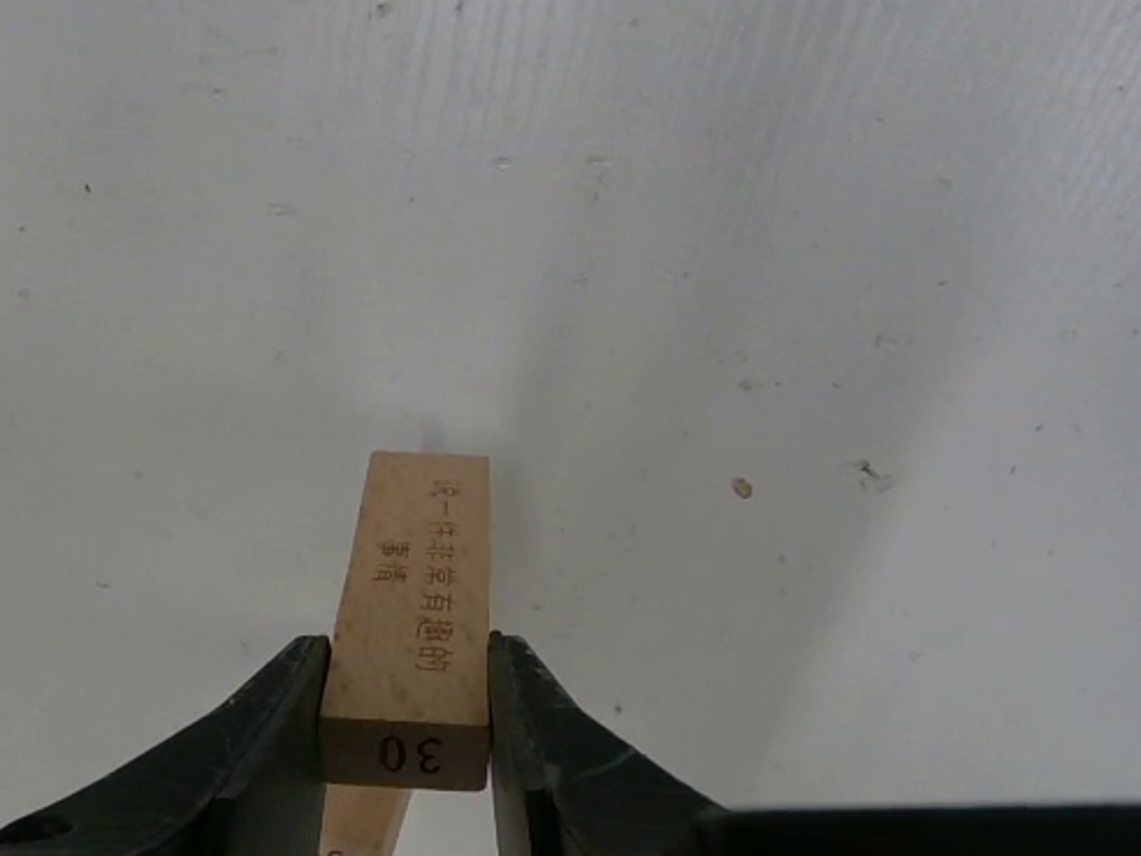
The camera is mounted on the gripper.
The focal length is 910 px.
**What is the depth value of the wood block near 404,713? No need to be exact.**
That's 13 cm.

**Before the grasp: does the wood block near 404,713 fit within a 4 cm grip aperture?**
yes

